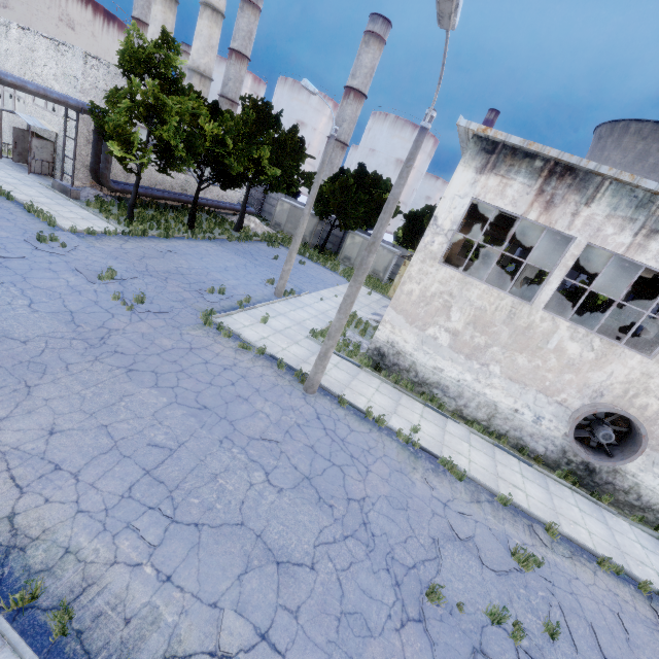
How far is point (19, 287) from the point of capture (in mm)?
10492

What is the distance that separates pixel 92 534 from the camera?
545cm

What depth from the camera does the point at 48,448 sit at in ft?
21.1

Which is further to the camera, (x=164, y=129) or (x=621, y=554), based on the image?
(x=164, y=129)

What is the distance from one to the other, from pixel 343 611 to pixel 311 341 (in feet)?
34.2

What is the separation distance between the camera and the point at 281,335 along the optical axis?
14.6m

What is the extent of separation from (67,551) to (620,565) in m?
13.6

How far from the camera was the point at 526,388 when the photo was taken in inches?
506

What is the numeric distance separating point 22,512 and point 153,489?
192 centimetres

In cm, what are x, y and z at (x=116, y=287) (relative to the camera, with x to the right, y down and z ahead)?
(-826, -162, 1280)

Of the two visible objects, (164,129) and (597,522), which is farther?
(164,129)

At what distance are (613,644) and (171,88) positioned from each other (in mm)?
26627

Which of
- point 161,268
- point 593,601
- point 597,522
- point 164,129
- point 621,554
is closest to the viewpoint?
point 593,601

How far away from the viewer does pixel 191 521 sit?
20.4ft

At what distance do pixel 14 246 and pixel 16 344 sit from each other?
22.5 ft

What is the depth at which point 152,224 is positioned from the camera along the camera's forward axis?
20438mm

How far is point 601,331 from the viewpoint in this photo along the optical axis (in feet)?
79.2

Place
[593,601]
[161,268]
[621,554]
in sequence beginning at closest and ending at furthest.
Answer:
[593,601] → [621,554] → [161,268]

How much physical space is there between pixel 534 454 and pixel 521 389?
2.79 meters

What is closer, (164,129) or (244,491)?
(244,491)

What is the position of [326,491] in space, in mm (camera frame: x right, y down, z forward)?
(-63, 3953, 8031)

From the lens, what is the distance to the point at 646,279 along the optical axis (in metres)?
24.8

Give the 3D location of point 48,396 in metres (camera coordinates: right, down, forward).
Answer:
(-6.32, 1.52, 7.43)
